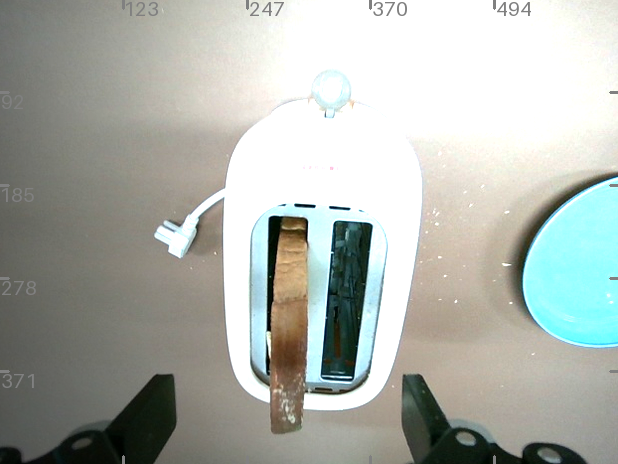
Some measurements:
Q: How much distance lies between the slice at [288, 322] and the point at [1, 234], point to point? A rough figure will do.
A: 42cm
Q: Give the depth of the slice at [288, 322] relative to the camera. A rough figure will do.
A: 20cm
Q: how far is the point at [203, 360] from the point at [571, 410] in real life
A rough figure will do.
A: 48cm
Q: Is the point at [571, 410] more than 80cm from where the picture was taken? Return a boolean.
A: False
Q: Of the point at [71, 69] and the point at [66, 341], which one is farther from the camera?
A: The point at [66, 341]
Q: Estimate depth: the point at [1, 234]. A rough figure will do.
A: 44cm
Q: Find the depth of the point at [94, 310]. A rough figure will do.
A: 47cm
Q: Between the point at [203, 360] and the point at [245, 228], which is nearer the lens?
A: The point at [245, 228]
